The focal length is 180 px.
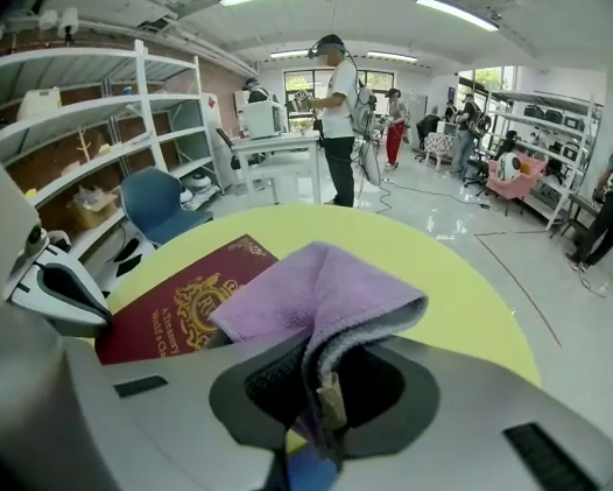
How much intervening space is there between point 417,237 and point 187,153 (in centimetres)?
323.2

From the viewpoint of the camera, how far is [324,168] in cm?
321.9

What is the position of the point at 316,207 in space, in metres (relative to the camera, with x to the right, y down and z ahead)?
(0.022, -0.087, 0.389)

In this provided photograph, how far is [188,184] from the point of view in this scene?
2.226 m

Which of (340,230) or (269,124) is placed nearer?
(340,230)

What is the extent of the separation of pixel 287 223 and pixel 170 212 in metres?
1.352

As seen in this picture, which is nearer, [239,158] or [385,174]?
[239,158]

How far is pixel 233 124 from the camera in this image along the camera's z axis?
3.923 meters

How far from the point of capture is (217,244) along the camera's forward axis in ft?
1.030

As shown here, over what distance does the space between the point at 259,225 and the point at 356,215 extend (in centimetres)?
19.9

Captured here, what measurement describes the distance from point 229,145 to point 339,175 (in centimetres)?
186.6

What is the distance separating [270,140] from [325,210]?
3.445ft

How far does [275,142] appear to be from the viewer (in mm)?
1092

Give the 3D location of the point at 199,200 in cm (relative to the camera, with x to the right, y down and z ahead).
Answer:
(-145.2, -59.9, 218.1)

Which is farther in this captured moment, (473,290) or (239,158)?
(239,158)

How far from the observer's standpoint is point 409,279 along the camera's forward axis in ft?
0.707

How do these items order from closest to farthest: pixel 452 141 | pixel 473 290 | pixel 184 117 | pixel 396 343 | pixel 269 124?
pixel 396 343, pixel 473 290, pixel 269 124, pixel 184 117, pixel 452 141

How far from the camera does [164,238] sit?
98.2 centimetres

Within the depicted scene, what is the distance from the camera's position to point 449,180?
8.384 feet

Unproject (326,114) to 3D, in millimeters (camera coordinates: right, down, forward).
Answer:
(135, -1013, 1157)

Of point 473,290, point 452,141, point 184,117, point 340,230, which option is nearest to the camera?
point 473,290

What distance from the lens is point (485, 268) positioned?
101.7 cm

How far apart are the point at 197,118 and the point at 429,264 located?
3123mm
